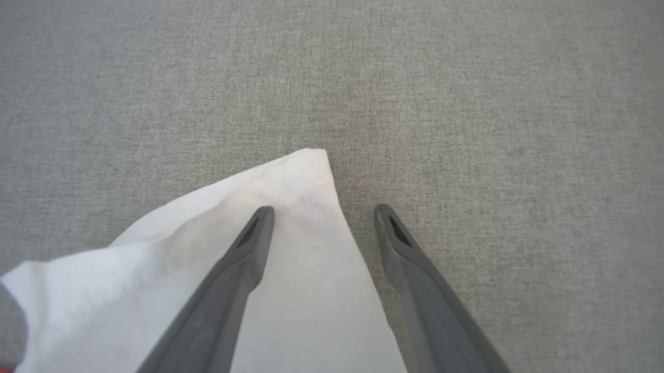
Query: Which of the point at (598, 25) and the point at (274, 358) is at the greater distance from the camera?
Result: The point at (598, 25).
Query: What's the distance to the point at (448, 52) from the camera position?
Result: Roughly 4.5 inches.
Query: How far does the point at (330, 345) lie from the point of view of this shot?
Result: Roughly 3.6 inches.
Query: Tell me how far into the scene the point at (109, 205) sits, measured from the camera.
Result: Roughly 4.1 inches.
